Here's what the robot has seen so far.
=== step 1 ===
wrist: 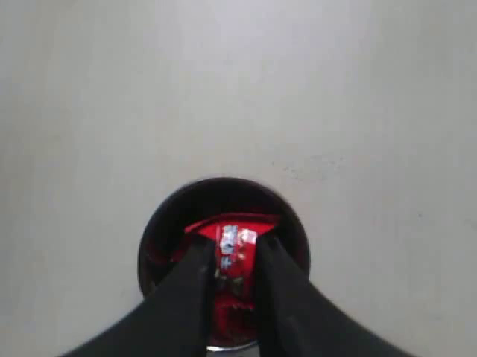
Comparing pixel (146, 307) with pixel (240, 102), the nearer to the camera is pixel (146, 307).
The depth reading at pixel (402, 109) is 23 centimeters.
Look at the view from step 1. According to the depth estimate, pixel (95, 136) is 22 centimeters from the camera.
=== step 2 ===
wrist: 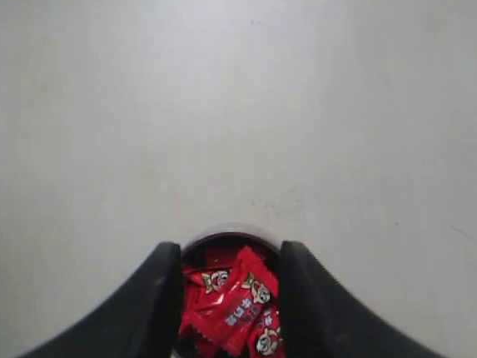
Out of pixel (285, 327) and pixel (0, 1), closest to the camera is pixel (285, 327).
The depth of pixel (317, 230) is 26 centimeters.
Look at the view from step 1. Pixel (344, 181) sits 22 centimeters from the camera.
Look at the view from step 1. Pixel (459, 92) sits 23 centimeters from the camera.
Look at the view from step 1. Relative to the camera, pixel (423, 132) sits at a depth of 23 centimeters.
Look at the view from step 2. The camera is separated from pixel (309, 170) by 27 centimeters.
